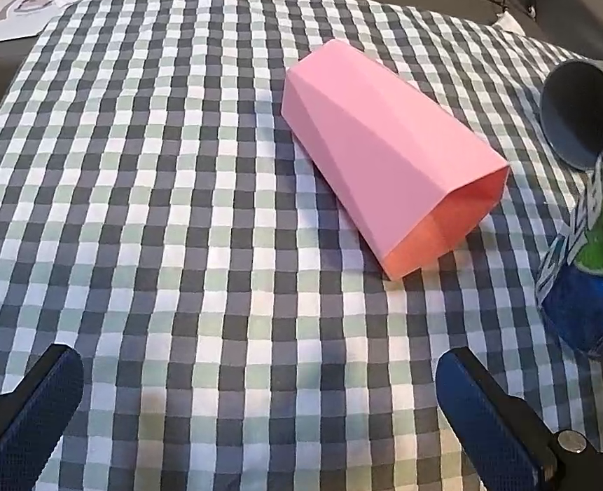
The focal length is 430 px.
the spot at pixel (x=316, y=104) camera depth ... 6.9 inches
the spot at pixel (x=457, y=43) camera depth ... 11.3 inches
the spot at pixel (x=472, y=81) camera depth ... 10.4 inches
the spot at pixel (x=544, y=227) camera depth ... 8.3 inches
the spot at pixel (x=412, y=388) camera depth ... 6.3 inches
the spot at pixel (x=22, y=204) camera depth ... 6.9 inches
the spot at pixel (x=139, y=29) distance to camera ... 9.9 inches
